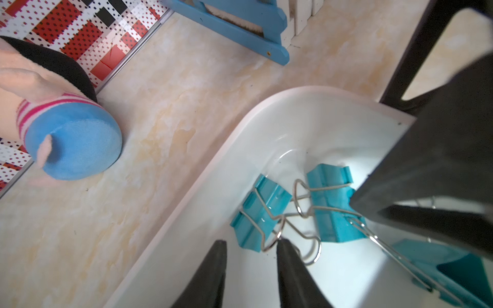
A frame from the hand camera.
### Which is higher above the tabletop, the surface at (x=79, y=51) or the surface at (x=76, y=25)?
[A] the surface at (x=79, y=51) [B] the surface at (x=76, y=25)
B

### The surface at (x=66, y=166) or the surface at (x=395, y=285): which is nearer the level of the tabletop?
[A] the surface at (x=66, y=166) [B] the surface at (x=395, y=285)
B

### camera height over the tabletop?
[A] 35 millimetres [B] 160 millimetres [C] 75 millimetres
B

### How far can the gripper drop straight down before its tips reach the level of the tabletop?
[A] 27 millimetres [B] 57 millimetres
B

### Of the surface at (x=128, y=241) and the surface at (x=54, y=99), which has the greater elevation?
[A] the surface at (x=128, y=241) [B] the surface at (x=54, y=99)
B

